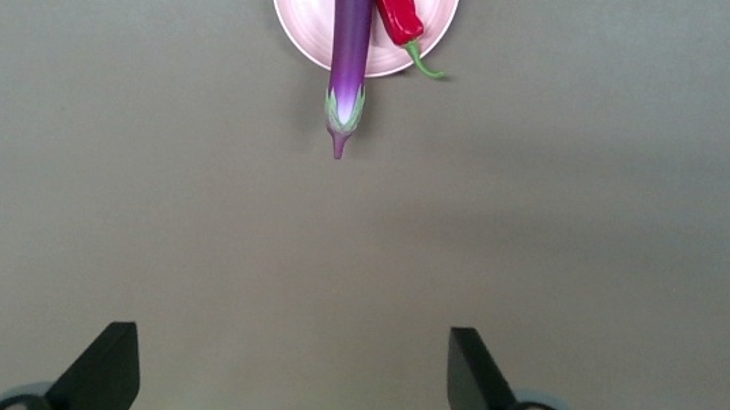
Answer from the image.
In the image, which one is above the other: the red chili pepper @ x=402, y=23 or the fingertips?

The red chili pepper @ x=402, y=23.

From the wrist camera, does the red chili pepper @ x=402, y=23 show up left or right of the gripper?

Right.

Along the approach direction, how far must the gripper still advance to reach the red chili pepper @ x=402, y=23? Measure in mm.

Around 397 millimetres.

